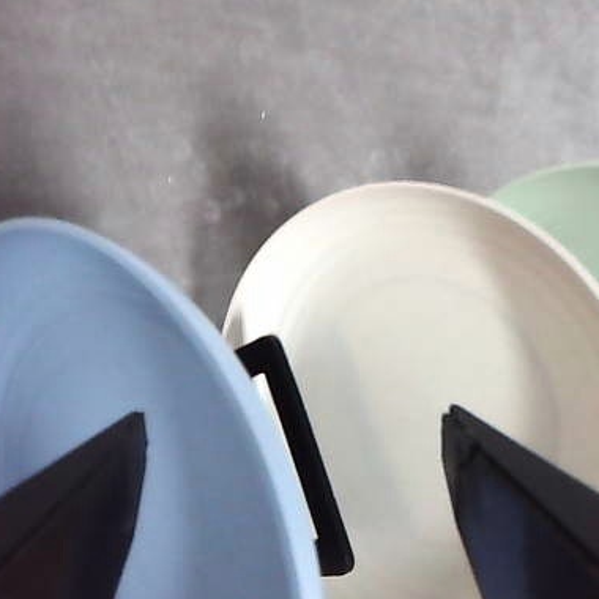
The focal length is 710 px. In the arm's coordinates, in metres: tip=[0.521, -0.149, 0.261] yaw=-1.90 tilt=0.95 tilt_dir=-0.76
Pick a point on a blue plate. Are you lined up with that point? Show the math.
Blue plate: at (48, 334)
Spot straight below the gripper: (14, 578)
Error right in the picture ≈ -0.024 m, after correcting for the viewing angle (in raw pixels, the point is right of the landing spot)
Error up in the picture ≈ 0.065 m
Picture right, in the arm's axes = (cos(yaw), sin(yaw)) = (cos(-1.90), sin(-1.90)) = (-0.323, -0.946)
Picture up, in the arm's axes = (-sin(yaw), cos(yaw)) = (0.946, -0.323)
Move = error right * picture right + error up * picture up = -0.024 * (-0.323, -0.946) + 0.065 * (0.946, -0.323) = (0.069, 0.002) m
Goal = tip + move = (0.521, -0.149) + (0.069, 0.002) = (0.590, -0.147) m
Length of the move = sqrt(0.069^2 + 0.002^2) = 0.069 m
Lined up (within 0.02 m)? 0.069 >= 0.02, so no
